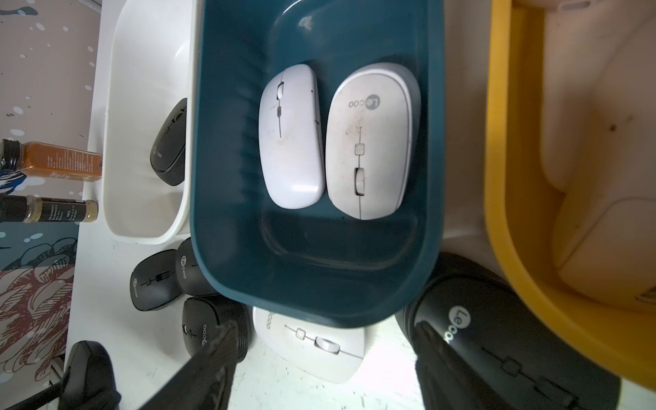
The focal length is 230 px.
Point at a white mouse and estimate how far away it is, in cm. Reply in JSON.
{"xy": [312, 344], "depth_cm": 15.9}
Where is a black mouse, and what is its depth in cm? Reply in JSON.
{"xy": [497, 337], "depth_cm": 10.8}
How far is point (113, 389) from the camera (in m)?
0.190
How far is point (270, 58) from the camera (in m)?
0.217
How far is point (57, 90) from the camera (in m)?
0.468
